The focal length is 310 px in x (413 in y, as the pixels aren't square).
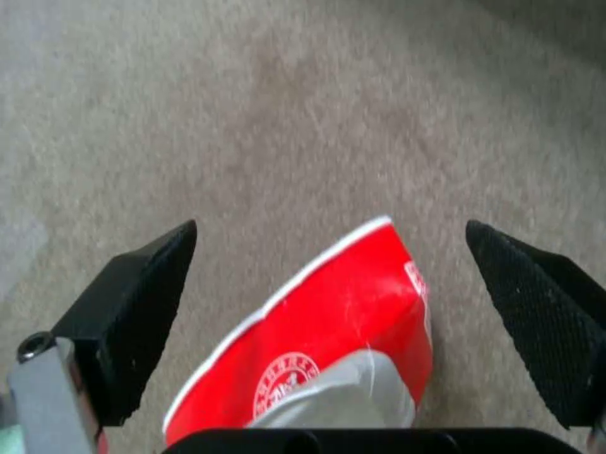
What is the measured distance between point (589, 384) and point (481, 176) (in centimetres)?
17.0

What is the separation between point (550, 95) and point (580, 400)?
219mm

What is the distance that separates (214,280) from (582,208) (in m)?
0.253

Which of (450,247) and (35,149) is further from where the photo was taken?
(35,149)

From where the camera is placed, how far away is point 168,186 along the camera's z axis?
10.25 inches

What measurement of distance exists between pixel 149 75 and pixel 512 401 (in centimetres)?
35.7

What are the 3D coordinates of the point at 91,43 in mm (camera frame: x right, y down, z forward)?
(-233, -151, 332)

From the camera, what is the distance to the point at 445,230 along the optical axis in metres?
0.212

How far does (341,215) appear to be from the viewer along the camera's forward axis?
0.749 ft

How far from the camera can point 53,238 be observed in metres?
0.267

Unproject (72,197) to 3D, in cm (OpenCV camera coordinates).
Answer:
(-21.0, -2.0, 27.6)

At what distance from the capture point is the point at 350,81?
0.261 meters

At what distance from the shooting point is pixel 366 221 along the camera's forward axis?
8.78 inches

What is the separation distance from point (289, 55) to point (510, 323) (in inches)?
9.64

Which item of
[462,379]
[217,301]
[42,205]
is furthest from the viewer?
[42,205]

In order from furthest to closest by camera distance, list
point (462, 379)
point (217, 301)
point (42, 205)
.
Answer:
point (42, 205), point (217, 301), point (462, 379)

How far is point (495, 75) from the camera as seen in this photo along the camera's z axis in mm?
239

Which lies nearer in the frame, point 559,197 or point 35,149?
point 559,197

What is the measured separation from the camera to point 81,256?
0.841 feet

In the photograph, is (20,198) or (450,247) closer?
(450,247)

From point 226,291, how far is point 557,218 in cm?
22.8

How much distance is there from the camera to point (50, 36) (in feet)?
1.135

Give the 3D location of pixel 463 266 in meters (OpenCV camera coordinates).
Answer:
(0.105, 0.019, 0.204)
